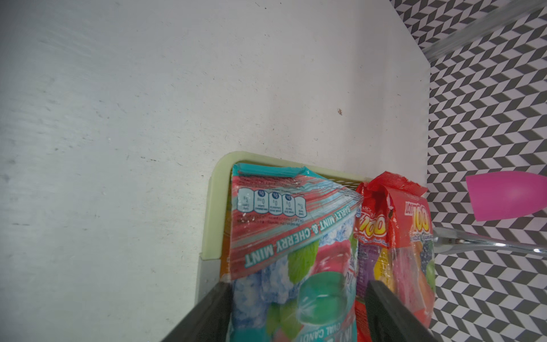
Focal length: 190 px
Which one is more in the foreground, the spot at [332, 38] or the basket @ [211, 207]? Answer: basket @ [211, 207]
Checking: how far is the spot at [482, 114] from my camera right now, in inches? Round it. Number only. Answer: 18
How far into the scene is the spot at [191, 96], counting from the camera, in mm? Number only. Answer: 190
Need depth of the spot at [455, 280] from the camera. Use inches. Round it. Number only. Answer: 17
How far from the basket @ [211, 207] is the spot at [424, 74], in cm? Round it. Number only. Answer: 77
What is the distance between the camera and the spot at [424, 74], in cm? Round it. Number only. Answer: 61
